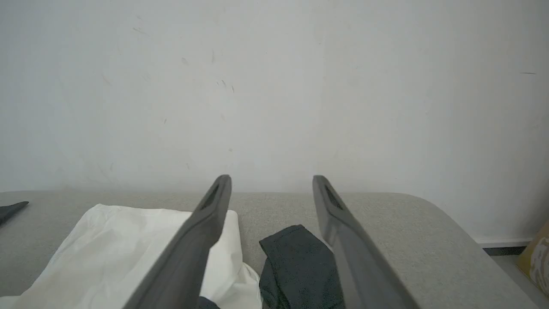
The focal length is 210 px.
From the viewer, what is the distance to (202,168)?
22.78 inches

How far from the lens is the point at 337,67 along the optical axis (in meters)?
0.445

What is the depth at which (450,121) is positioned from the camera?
0.483 m

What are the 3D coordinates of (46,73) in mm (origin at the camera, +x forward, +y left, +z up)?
(482, 544, 195)

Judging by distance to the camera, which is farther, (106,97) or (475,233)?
(475,233)

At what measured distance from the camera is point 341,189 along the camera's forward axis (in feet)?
1.924

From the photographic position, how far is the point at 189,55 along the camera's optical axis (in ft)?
1.476

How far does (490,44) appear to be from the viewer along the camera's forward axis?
406 millimetres

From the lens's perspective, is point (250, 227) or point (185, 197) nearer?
point (250, 227)

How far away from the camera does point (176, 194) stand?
1.507 feet

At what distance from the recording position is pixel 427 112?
47.7 centimetres

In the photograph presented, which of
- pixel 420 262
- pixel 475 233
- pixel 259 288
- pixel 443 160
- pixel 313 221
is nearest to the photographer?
pixel 259 288

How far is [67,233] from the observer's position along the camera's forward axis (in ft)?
1.105

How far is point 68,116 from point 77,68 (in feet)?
0.459

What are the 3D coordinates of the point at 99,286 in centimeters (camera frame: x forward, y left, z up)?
(24.7, 21.0, -16.0)

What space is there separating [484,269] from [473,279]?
38 mm

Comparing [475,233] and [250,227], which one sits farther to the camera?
[475,233]

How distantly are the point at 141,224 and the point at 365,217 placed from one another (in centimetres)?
38.0

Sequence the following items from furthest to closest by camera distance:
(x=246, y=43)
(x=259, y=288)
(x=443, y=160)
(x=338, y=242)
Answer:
(x=443, y=160) → (x=246, y=43) → (x=259, y=288) → (x=338, y=242)

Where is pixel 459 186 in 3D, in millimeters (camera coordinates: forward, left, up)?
(562, -508, -87)

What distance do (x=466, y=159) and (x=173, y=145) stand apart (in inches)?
29.60

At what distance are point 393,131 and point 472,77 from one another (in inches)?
7.54

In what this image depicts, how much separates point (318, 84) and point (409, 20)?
20.8 centimetres
